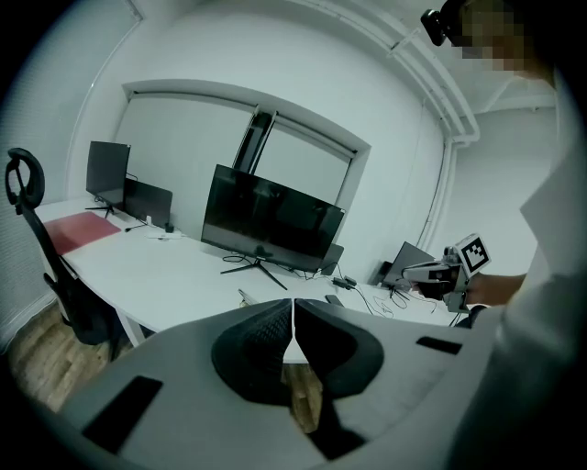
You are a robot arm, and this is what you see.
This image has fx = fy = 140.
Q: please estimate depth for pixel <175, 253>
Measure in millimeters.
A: 569 mm, roughly.
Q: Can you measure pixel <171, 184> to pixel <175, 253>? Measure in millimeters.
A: I get 605 mm.
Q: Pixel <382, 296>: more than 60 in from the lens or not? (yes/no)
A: No
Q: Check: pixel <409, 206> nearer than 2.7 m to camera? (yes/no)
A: Yes
